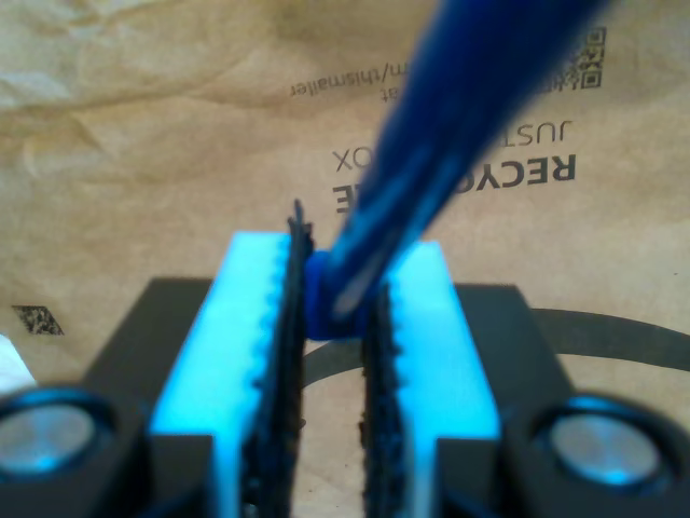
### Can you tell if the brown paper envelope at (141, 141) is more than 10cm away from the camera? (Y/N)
Y.

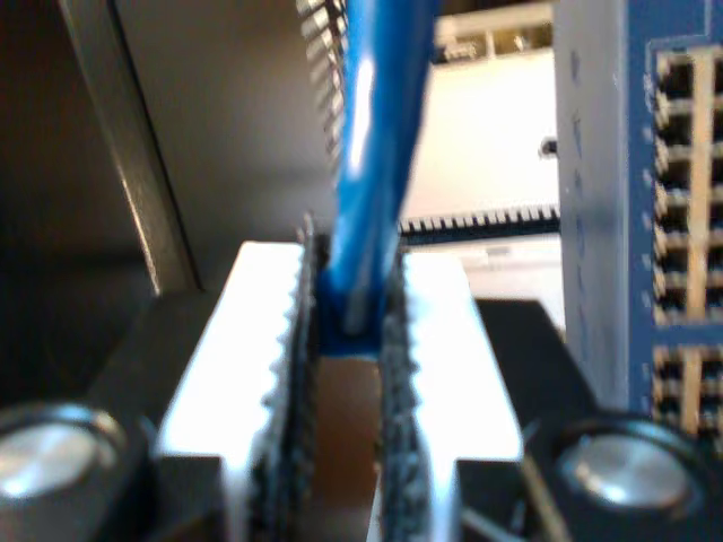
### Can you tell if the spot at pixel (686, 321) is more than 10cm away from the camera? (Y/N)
Y.

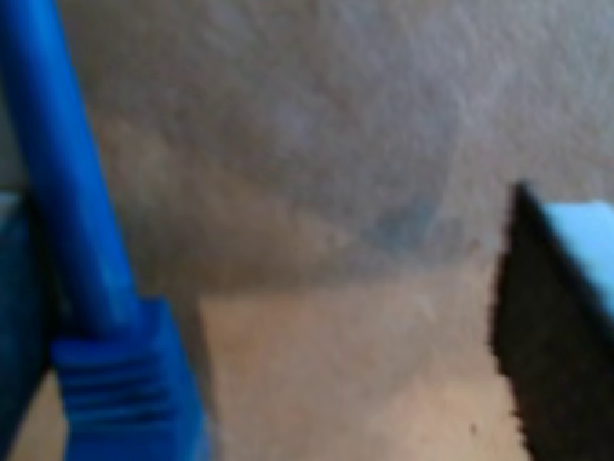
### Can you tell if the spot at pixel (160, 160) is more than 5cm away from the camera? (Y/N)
Y.

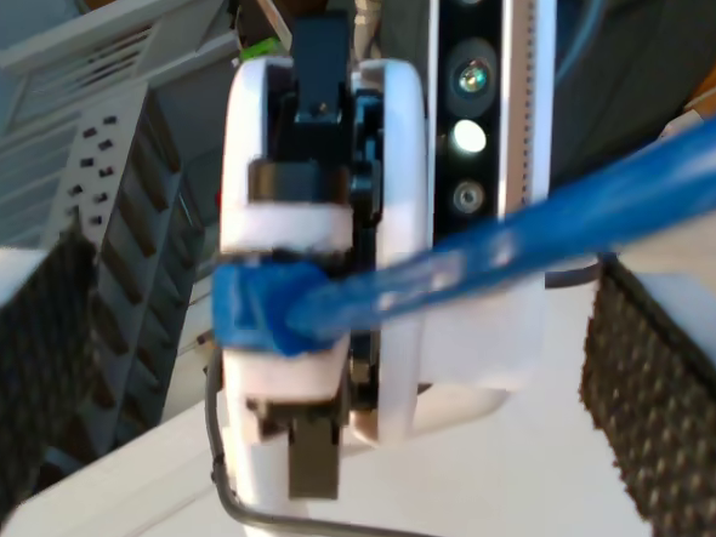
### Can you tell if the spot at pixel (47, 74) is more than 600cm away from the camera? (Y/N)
N.

